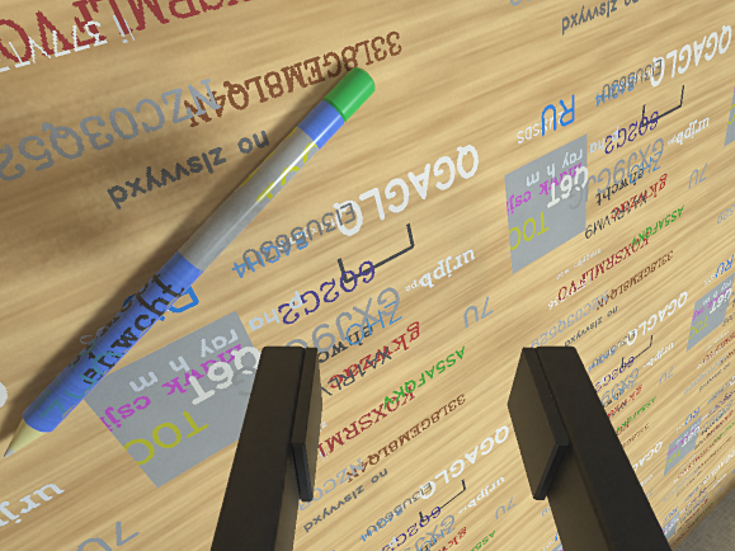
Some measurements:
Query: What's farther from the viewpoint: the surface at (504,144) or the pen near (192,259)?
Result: Probably the surface at (504,144).
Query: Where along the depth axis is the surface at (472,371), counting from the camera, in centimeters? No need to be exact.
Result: 24 cm or so.
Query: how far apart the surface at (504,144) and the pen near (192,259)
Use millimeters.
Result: They're about 127 mm apart.
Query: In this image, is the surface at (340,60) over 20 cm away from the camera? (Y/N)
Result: N.
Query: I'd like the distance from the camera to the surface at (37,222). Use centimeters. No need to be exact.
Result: It's about 12 cm away.
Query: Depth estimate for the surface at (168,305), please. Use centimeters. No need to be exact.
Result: It's 14 cm away.
